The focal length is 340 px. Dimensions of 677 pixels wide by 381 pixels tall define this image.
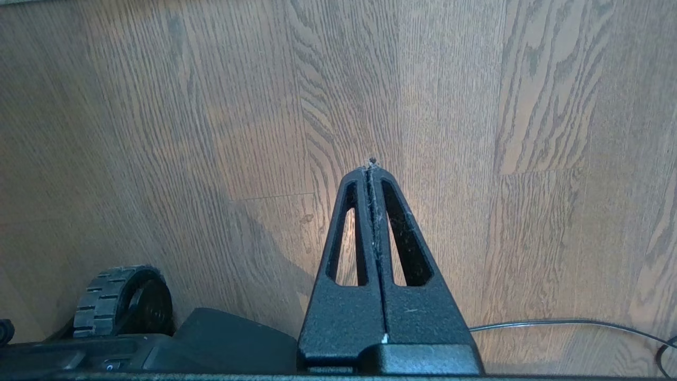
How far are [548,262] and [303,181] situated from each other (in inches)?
14.95

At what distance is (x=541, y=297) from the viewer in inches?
20.79

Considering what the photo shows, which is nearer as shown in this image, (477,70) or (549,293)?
(477,70)

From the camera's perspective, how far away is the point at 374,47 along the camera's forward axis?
0.396m

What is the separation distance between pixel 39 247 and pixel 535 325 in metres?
0.793

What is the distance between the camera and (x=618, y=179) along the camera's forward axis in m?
0.450

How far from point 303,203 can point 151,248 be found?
0.251 m

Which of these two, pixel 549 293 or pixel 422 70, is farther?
pixel 549 293

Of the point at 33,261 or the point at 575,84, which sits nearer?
the point at 575,84

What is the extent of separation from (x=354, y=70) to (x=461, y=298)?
1.239ft

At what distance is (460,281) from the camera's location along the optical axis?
1.704 feet

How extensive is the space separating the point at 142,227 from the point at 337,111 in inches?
13.38

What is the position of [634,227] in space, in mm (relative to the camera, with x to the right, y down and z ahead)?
(415, 51, 479)

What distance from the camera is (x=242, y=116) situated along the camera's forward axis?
1.428 ft

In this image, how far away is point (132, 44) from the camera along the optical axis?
40.3cm

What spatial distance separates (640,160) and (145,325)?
0.703 m

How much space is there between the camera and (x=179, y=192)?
1.577 feet

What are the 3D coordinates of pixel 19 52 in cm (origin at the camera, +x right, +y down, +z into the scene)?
(-38.7, -16.7, 40.6)

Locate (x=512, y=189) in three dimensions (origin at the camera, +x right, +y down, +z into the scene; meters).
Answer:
(0.230, -0.003, 0.457)

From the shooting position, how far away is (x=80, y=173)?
18.47 inches

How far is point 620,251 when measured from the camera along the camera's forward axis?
49.5 cm
